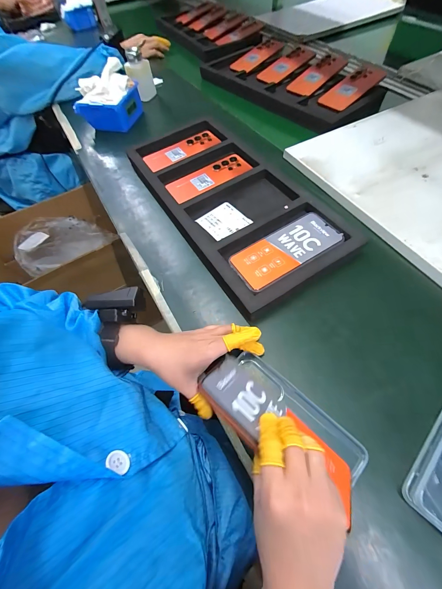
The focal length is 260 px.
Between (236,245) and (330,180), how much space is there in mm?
236

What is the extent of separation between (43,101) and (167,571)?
1047 millimetres

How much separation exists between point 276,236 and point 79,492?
0.383 m

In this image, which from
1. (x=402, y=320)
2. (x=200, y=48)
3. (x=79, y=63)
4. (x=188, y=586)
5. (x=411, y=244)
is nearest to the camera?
(x=188, y=586)

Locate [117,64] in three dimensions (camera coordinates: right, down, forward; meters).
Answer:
(-0.251, -0.556, 0.618)

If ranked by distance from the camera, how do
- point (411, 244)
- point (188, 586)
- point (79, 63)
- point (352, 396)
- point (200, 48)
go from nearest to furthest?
point (188, 586)
point (352, 396)
point (411, 244)
point (79, 63)
point (200, 48)

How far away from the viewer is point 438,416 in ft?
0.929

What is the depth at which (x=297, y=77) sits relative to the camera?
70.5cm

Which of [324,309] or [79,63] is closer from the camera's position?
[324,309]

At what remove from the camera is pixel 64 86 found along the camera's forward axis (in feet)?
2.404

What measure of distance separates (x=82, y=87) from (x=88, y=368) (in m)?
0.725

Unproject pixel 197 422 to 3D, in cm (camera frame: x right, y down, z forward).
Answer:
(-4.1, 22.4, 44.6)

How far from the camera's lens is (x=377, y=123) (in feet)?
1.849

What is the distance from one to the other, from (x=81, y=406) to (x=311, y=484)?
191 mm

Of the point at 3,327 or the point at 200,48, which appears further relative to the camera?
the point at 200,48

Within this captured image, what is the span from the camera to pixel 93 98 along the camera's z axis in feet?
2.000

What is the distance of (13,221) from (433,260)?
116.0 centimetres

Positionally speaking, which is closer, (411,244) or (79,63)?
(411,244)

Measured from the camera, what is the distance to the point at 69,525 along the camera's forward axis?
0.553ft

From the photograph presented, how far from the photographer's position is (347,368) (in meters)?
0.328

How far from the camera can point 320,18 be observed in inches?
40.85

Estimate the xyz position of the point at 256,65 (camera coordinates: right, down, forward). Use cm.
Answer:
(10.5, -68.7, 76.5)

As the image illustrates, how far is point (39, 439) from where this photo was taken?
0.554ft
